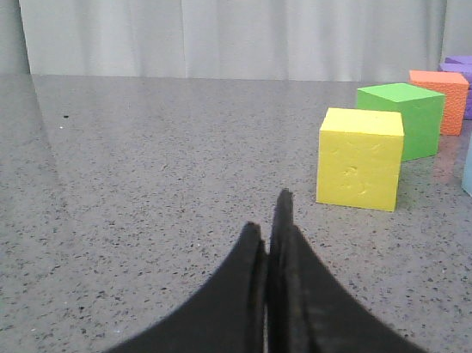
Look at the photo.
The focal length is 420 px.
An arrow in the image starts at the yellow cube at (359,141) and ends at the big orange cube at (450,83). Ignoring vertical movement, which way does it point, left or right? Right
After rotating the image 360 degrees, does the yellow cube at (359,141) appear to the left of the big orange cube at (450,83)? Yes
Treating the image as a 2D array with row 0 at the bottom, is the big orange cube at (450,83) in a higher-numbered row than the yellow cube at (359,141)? Yes
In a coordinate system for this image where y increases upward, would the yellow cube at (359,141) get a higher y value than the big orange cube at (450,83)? No
